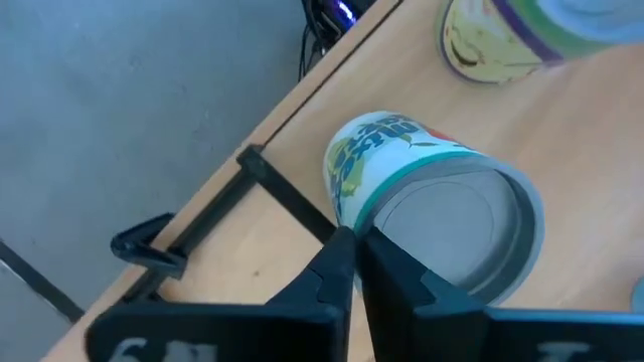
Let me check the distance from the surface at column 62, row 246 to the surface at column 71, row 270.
Estimated: 101 mm.
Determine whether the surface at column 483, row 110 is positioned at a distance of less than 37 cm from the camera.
yes
